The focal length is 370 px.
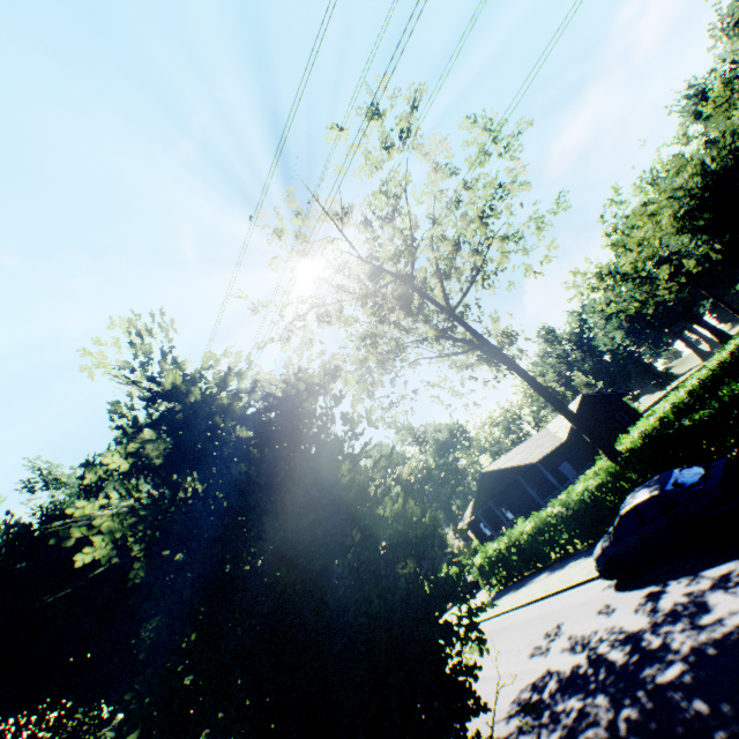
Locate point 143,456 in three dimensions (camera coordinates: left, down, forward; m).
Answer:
(2.50, 0.96, 4.09)

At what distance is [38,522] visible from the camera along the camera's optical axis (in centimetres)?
2577

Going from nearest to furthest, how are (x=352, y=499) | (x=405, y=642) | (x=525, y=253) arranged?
(x=405, y=642), (x=352, y=499), (x=525, y=253)

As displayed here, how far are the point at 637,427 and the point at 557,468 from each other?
11.5 m

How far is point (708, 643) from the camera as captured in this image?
6242mm

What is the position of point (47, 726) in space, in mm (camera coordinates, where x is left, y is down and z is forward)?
(16454, 18286, 18906)

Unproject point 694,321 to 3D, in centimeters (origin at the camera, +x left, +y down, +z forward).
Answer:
(-6675, -984, 7588)

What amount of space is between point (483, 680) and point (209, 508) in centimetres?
1295

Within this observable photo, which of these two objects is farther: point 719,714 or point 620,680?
point 620,680

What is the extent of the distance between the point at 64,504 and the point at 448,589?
38.6 meters

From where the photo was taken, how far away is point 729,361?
30.7 meters

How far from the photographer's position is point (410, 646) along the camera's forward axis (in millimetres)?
2865

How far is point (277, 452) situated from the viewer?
3947 mm

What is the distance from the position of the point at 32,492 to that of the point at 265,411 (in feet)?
113

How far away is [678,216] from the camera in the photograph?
40.1 meters

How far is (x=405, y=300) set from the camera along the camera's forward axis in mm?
20750

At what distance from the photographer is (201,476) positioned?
3.91 meters

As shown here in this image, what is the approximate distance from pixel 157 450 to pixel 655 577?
1226cm

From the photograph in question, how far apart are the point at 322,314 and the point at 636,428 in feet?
66.6

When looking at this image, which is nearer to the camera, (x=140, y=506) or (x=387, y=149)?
(x=140, y=506)

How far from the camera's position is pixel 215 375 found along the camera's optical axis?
14.2 ft

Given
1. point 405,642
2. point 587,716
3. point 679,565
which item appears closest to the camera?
point 405,642

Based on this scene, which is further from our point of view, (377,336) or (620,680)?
(377,336)
